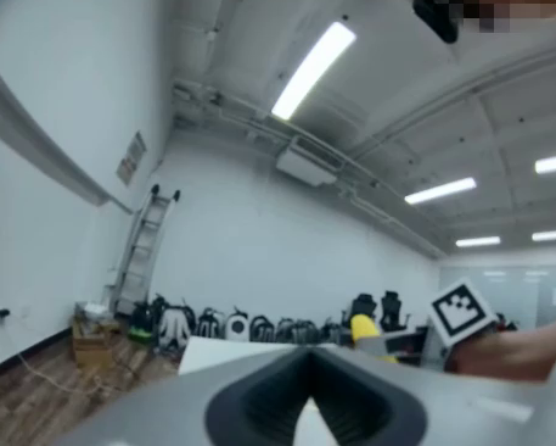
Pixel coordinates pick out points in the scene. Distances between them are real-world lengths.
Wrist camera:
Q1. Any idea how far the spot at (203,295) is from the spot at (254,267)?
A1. Looks like 0.88 m.

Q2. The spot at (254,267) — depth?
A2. That's 2.87 m.

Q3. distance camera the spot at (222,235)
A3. 2.81 m, roughly.

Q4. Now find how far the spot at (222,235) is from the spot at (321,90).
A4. My estimate is 2.51 m.

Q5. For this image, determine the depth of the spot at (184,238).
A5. Maybe 2.60 m.

